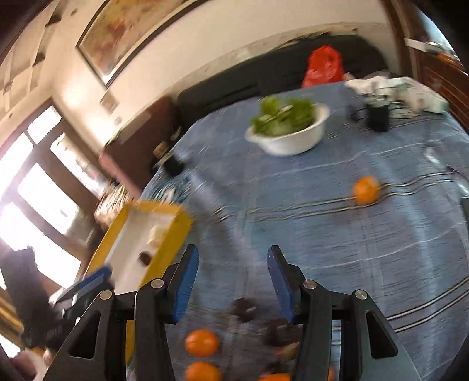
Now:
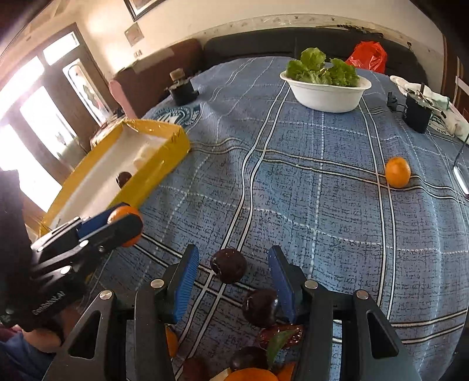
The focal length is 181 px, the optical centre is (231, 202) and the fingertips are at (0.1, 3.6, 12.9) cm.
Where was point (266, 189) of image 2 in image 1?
[260, 245]
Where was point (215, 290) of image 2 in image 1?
[236, 329]
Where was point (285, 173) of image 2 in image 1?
[272, 227]
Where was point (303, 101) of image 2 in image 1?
[274, 152]
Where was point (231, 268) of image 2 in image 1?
[245, 310]
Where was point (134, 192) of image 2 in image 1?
[157, 268]
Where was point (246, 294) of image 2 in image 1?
[261, 327]
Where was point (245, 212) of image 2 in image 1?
[247, 269]
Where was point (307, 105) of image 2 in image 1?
[279, 155]
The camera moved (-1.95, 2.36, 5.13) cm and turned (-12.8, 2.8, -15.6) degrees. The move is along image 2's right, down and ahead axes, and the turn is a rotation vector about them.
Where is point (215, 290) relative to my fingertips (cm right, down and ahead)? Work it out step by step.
Match in image 1: (236, 329)
Lens distortion: too large to triangulate
Estimated depth ≈ 14.0 cm
Right of the camera ≈ -1.4 cm
Down from the camera ≈ 7.5 cm
Offset = (right, down, depth) - fingertips = (-1.4, 7.5, 14.0) - (0.1, 3.6, 12.9) = (-1.5, 3.9, 1.1) cm
Between the fingers? no
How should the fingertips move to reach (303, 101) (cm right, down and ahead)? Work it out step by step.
Match in image 1: (274, 152)
Lens distortion: too large to triangulate
Estimated depth ≈ 23.5 cm
Right of the camera ≈ 11.3 cm
Down from the camera ≈ -15.8 cm
Offset = (right, down, depth) - fingertips = (11.3, -15.8, 23.5) - (0.1, 3.6, 12.9) = (11.2, -19.4, 10.6) cm
Between the fingers? no
